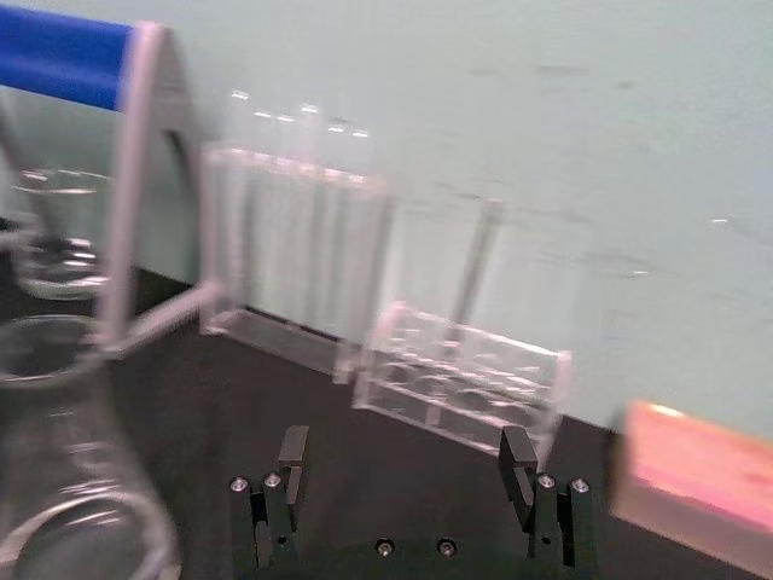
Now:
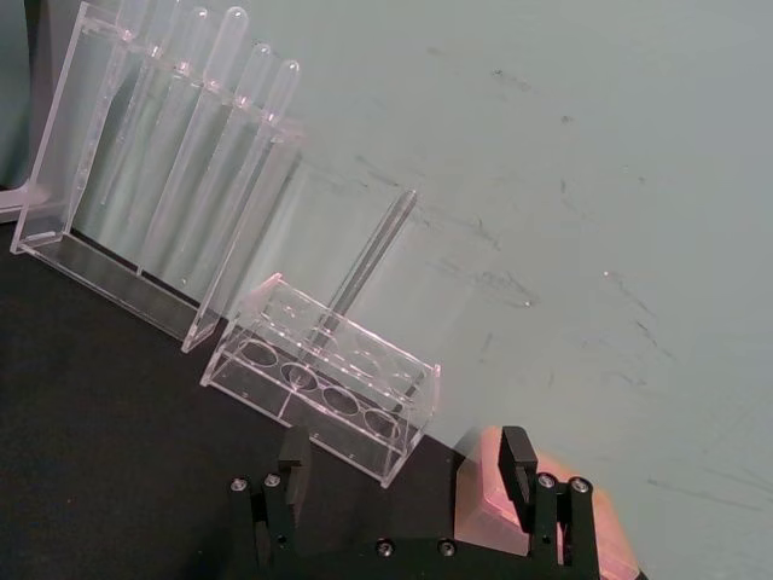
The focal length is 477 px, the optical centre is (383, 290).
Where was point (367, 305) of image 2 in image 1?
[487, 310]
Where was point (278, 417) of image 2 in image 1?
[425, 425]
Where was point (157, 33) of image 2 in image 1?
[257, 144]
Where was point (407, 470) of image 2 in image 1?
[558, 453]
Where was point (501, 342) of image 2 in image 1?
[624, 315]
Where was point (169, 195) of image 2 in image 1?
[301, 260]
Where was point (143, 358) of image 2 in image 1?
[310, 396]
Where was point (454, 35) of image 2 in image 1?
[491, 51]
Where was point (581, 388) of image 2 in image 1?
[728, 344]
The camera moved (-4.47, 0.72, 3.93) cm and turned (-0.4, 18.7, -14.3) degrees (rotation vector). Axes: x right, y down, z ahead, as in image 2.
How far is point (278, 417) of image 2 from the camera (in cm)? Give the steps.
In image 1: (425, 425)
Lens distortion: small
Without the rotation = (425, 425) rotated by (0.4, -18.7, 14.3) degrees = (233, 413)
Disparity in x = 233 − 278 = -45 px
Pixels from centre = 233 − 383 = -150 px
Depth = (focal length × move right − pixels from centre × move ahead) ÷ disparity = (477 × (-4.47) − (-150) × 3.93) ÷ (-45) = (-2132.19 − (-589.5)) ÷ (-45) = -1542.69 ÷ (-45) = 34.3 cm
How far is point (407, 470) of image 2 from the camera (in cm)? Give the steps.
In image 1: (558, 453)
Lens distortion: small
Without the rotation = (558, 453) rotated by (0.4, -18.7, 14.3) degrees = (354, 459)
Disparity in x = 354 − 407 = -53 px
Pixels from centre = 354 − 383 = -29 px
Depth = (focal length × move right − pixels from centre × move ahead) ÷ disparity = (477 × (-4.47) − (-29) × 3.93) ÷ (-53) = (-2132.19 − (-113.97)) ÷ (-53) = -2018.22 ÷ (-53) = 38.1 cm
